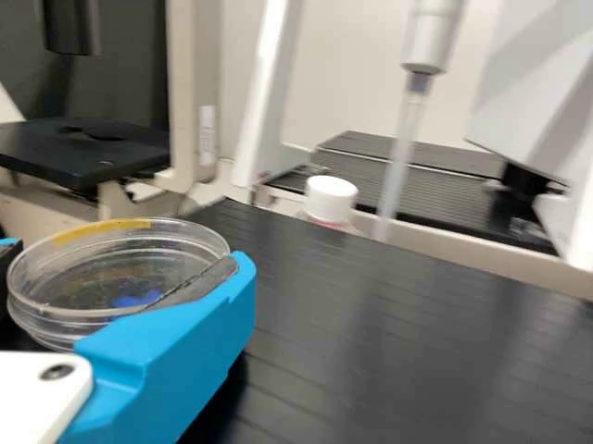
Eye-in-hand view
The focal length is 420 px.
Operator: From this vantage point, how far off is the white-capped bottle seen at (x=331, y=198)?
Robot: 32.9 cm
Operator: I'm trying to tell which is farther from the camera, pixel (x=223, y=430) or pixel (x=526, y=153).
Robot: pixel (x=526, y=153)
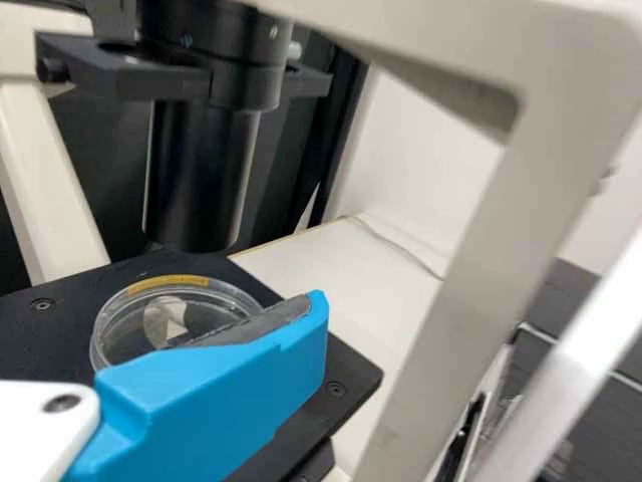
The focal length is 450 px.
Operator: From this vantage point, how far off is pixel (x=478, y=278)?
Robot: 14.7 cm
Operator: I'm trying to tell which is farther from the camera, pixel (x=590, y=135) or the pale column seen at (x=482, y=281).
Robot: the pale column seen at (x=482, y=281)
